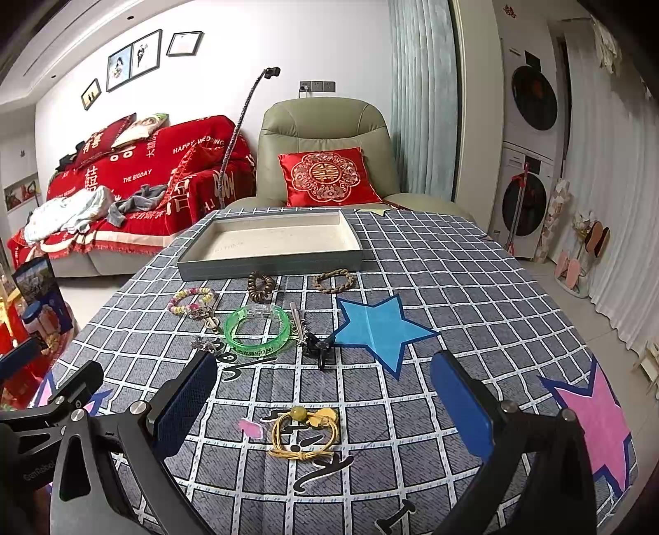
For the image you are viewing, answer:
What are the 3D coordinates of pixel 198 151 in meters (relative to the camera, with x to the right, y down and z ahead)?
(-0.622, -0.648, 1.039)

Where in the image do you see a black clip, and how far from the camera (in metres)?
(319, 348), 0.239 metres

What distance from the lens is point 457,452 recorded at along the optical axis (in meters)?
0.15

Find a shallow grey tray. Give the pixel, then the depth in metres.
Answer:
(268, 265), 0.366 metres

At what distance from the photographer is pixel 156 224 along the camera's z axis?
102.7cm

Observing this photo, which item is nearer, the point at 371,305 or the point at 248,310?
the point at 248,310

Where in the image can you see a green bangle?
(258, 330)

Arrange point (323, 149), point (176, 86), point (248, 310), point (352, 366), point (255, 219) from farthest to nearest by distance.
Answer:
point (176, 86)
point (323, 149)
point (255, 219)
point (248, 310)
point (352, 366)

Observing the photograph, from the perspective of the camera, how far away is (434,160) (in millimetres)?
1052

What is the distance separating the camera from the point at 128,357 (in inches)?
9.02

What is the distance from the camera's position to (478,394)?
6.8 centimetres

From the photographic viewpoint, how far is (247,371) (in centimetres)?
22.8

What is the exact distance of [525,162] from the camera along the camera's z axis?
117.6 centimetres

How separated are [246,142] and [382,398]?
184.7 cm

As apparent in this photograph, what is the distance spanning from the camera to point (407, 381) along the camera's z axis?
0.710 ft

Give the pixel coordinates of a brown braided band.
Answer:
[333,281]

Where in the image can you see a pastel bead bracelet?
[191, 301]

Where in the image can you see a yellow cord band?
(304, 431)

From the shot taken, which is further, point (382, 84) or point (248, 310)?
point (382, 84)

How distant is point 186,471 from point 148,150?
2034mm

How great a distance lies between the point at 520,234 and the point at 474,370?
183.5cm

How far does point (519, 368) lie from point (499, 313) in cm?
10.1

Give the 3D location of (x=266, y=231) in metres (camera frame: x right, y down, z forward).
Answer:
(-0.120, -0.106, 0.527)
